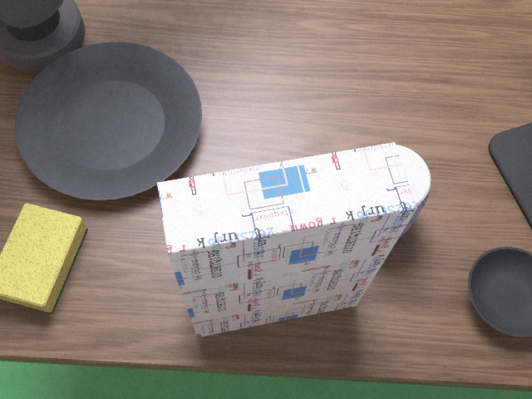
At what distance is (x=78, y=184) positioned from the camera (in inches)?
29.72

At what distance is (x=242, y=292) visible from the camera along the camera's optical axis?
0.567 metres

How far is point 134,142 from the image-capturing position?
31.32 inches

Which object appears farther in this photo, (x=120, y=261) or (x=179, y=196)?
(x=120, y=261)

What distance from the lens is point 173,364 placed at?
0.684m

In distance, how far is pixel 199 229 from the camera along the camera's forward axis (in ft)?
1.468

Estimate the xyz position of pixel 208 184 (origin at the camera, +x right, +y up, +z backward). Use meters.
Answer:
(-0.044, 0.012, -0.463)

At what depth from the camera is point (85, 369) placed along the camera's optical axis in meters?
1.316

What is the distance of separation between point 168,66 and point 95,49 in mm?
104

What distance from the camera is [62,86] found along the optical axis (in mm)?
821

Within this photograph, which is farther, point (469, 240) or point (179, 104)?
point (179, 104)

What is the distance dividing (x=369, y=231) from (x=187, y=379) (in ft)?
3.073

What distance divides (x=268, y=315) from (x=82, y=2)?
1.783ft

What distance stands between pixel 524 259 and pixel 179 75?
49.4cm

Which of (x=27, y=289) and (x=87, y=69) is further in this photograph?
(x=87, y=69)

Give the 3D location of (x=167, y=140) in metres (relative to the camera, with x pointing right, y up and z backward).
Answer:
(-0.128, 0.077, -0.794)

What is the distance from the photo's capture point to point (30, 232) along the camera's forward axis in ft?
2.318
